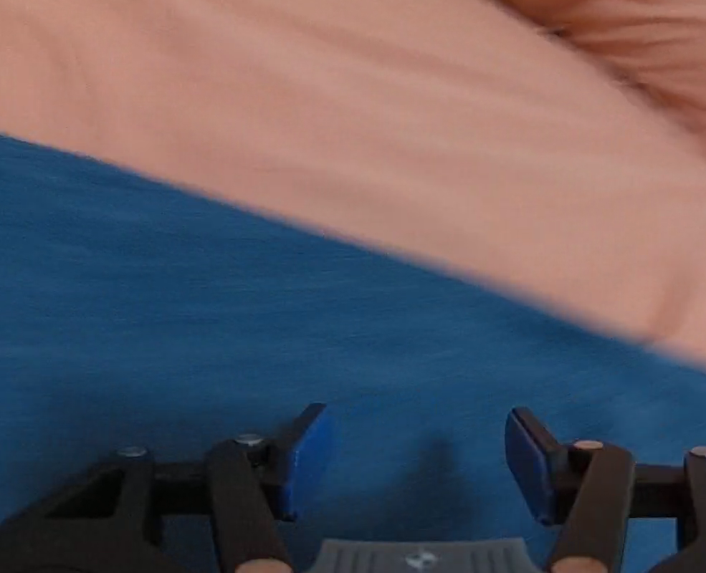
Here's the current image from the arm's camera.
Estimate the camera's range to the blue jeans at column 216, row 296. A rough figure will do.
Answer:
21 centimetres
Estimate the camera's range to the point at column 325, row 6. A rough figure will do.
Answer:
34 centimetres
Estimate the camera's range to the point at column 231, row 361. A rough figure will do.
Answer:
20 centimetres
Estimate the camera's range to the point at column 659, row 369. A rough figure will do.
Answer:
27 centimetres
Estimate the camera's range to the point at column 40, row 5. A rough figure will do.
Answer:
26 centimetres
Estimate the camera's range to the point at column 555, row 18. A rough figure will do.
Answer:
47 centimetres
